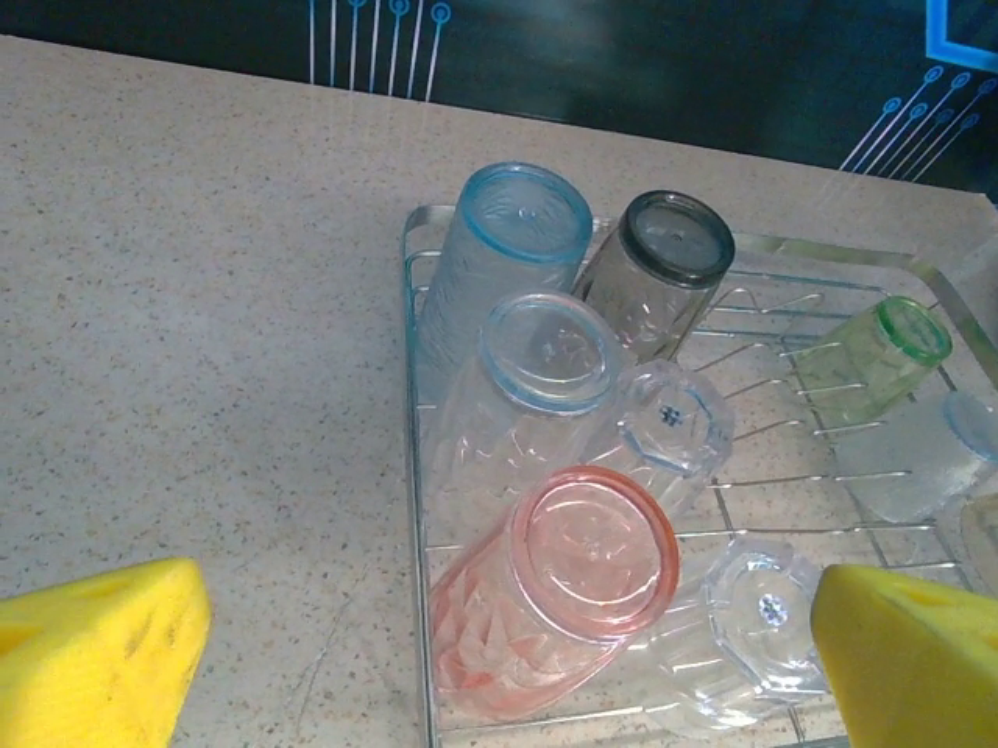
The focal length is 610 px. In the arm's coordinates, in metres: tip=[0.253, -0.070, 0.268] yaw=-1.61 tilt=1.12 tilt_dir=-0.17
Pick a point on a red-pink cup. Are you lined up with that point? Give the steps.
Red-pink cup: at (546, 600)
Going straight down, the gripper lands at: (368, 741)
Error right in the picture ~ 0.038 m
Error up in the picture ~ 0.028 m
Picture right, in the arm's axes = (cos(yaw), sin(yaw)) = (cos(-1.61), sin(-1.61)) = (-0.039, -0.999)
Picture up, in the arm's axes = (-sin(yaw), cos(yaw)) = (0.999, -0.039)
Move = error right * picture right + error up * picture up = 0.038 * (-0.039, -0.999) + 0.028 * (0.999, -0.039) = (0.026, -0.039) m
Target = tip + move = (0.253, -0.070) + (0.026, -0.039) = (0.279, -0.109) m
Distance to move = sqrt(0.026**2 + (-0.039)**2) = 0.047 m
Lined up (within 0.02 m)? 0.047 >= 0.02, so no
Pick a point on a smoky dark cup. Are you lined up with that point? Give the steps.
Smoky dark cup: at (663, 265)
Going straight down, the gripper lands at: (368, 741)
Error right in the picture ~ 0.100 m
Error up in the picture ~ 0.188 m
Picture right, in the arm's axes = (cos(yaw), sin(yaw)) = (cos(-1.61), sin(-1.61)) = (-0.039, -0.999)
Picture up, in the arm's axes = (-sin(yaw), cos(yaw)) = (0.999, -0.039)
Move = error right * picture right + error up * picture up = 0.100 * (-0.039, -0.999) + 0.188 * (0.999, -0.039) = (0.184, -0.107) m
Target = tip + move = (0.253, -0.070) + (0.184, -0.107) = (0.437, -0.177) m
Distance to move = sqrt(0.184**2 + (-0.107)**2) = 0.213 m
Lined up (within 0.02 m)? 0.213 >= 0.02, so no
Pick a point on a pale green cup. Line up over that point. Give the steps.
Pale green cup: at (874, 351)
Going straight down, the gripper lands at: (368, 741)
Error right in the picture ~ 0.303 m
Error up in the picture ~ 0.234 m
Picture right, in the arm's axes = (cos(yaw), sin(yaw)) = (cos(-1.61), sin(-1.61)) = (-0.039, -0.999)
Picture up, in the arm's axes = (-sin(yaw), cos(yaw)) = (0.999, -0.039)
Move = error right * picture right + error up * picture up = 0.303 * (-0.039, -0.999) + 0.234 * (0.999, -0.039) = (0.222, -0.312) m
Target = tip + move = (0.253, -0.070) + (0.222, -0.312) = (0.475, -0.382) m
Distance to move = sqrt(0.222**2 + (-0.312)**2) = 0.383 m
Already lined up (within 0.02 m)? 0.383 >= 0.02, so no
